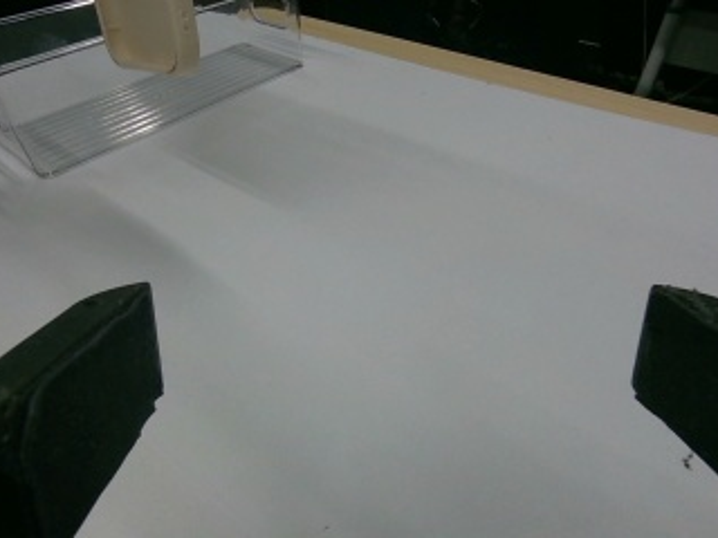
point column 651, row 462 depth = 7.0 inches
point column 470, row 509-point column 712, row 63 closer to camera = Point column 470, row 509
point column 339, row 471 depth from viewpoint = 7.0 inches
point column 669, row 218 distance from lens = 11.0 inches
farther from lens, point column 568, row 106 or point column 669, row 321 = Point column 568, row 106
